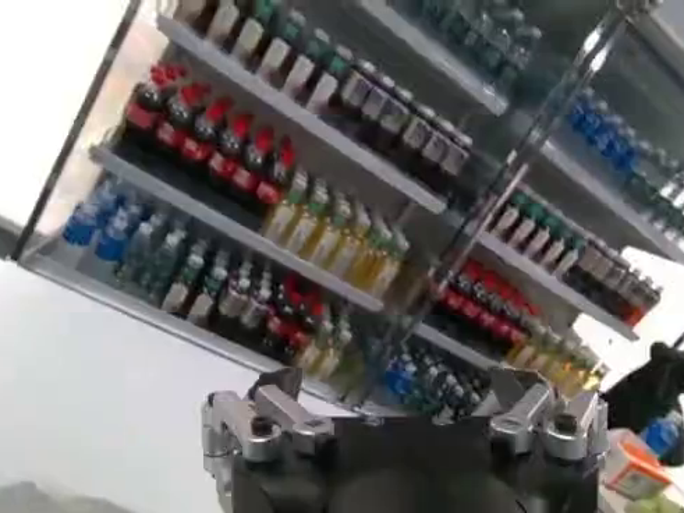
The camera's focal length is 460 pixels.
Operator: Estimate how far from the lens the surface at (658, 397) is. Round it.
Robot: approximately 135 centimetres
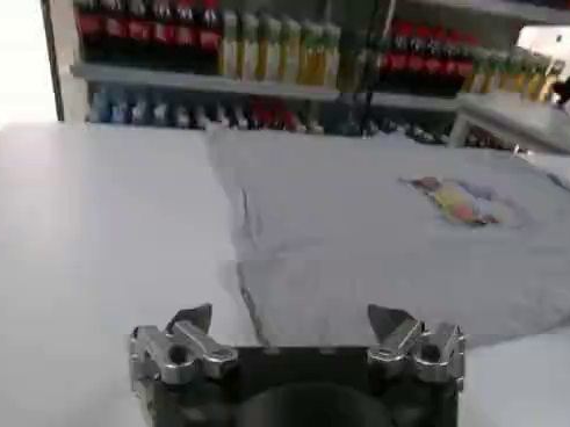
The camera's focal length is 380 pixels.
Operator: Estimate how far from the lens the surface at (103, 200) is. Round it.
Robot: approximately 39 centimetres
